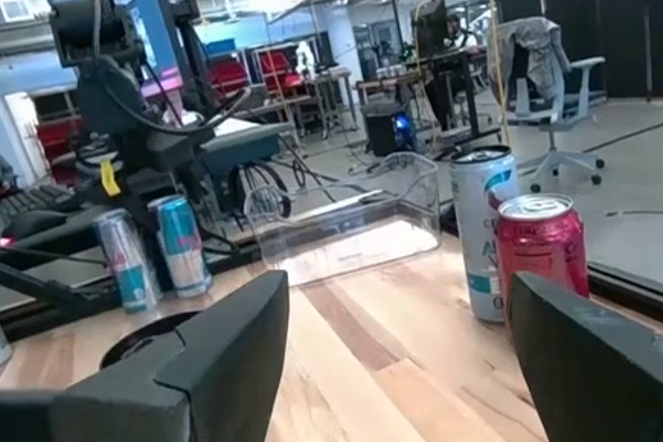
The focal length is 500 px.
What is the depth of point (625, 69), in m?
4.875
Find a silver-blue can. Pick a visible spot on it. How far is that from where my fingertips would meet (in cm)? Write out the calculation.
Where the fingertips would meet: at (401, 293), depth ≈ 10.9 cm
Silver-blue can: at (182, 244), depth ≈ 65.7 cm
Ahead = object depth - fingertip depth = 65.7 - 10.9 = 54.8 cm
Right of the fingertips ≈ -23.9 cm
Down from the fingertips ≈ 2.9 cm
Total distance = sqrt(ahead^2 + right^2 + down^2) = sqrt(54.8^2 + (-23.9)^2 + 2.9^2) = 59.9 cm
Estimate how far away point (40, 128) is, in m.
4.640
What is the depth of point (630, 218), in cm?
264.2
